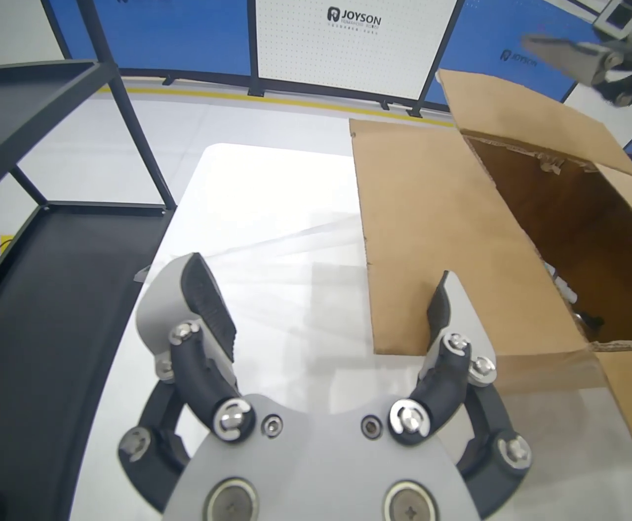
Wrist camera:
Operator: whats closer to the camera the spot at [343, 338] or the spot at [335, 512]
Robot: Looks like the spot at [335, 512].
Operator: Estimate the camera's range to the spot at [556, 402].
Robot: Close to 24.6 cm.
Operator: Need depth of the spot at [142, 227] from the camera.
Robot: Looks like 60.4 cm.
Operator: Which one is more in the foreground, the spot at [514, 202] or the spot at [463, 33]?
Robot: That's the spot at [514, 202].
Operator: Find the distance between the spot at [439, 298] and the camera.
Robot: About 10.7 cm from the camera.
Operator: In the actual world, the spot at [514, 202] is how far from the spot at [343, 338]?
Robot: Approximately 30.7 cm.
